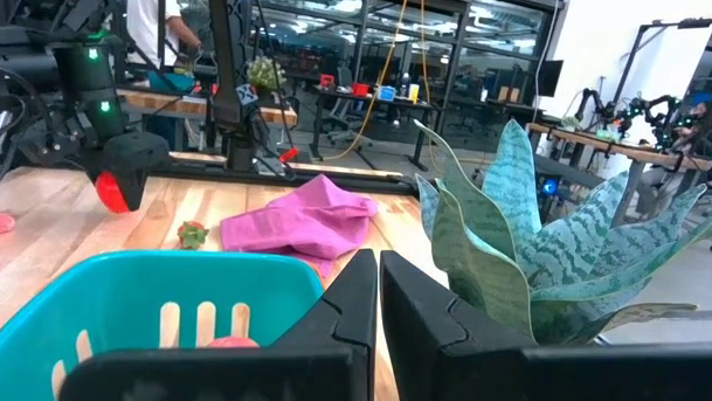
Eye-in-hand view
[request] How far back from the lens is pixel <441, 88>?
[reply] 4556 millimetres
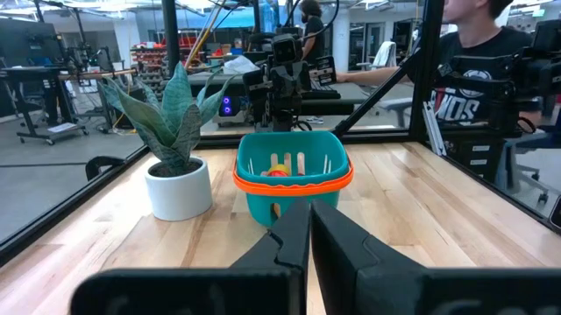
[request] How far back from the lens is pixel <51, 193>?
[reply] 2180 millimetres
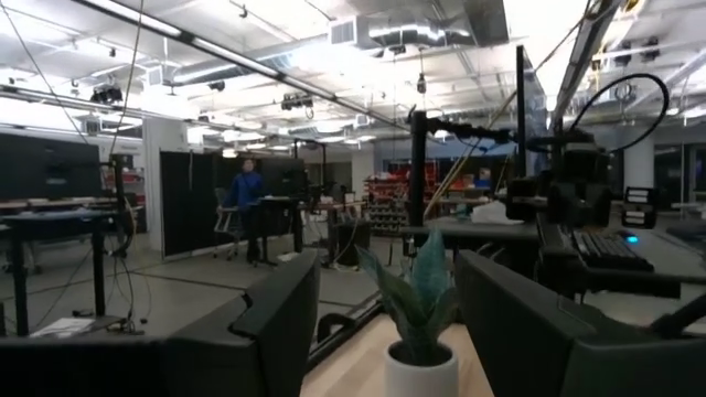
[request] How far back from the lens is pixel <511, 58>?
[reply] 4474 millimetres
